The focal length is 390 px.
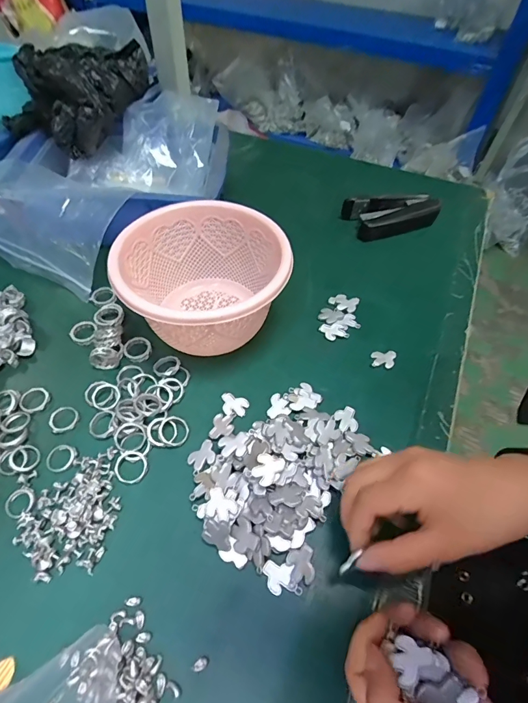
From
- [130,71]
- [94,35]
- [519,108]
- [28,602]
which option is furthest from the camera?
[519,108]

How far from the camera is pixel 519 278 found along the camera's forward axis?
1.666 m

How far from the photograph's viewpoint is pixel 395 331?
395 mm

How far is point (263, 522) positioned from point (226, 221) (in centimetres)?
26.8

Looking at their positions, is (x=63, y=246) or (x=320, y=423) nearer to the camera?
(x=320, y=423)

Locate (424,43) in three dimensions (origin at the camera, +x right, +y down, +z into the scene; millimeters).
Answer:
(790, -1510, 1925)

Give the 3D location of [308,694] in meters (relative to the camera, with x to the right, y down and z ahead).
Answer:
(0.026, 0.201, 0.230)

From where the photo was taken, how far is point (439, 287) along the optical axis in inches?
17.56

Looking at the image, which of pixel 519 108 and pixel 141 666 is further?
pixel 519 108

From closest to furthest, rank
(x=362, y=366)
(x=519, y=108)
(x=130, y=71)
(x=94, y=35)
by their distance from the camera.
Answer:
(x=362, y=366) → (x=130, y=71) → (x=94, y=35) → (x=519, y=108)

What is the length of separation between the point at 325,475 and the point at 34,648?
8.47 inches

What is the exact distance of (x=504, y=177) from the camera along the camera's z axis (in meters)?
1.759

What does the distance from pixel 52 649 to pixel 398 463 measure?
0.788 ft

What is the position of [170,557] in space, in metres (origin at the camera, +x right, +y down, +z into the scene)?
(-0.065, 0.143, 0.271)

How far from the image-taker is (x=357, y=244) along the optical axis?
483 millimetres

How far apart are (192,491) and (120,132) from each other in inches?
17.20

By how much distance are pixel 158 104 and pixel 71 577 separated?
19.87 inches

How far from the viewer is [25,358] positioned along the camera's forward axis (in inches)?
14.37

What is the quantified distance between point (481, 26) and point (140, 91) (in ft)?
7.917

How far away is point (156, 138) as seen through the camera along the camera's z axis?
496mm

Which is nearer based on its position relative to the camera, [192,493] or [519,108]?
[192,493]

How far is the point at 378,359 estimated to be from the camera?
37.3cm

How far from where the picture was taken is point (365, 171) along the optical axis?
57.9cm
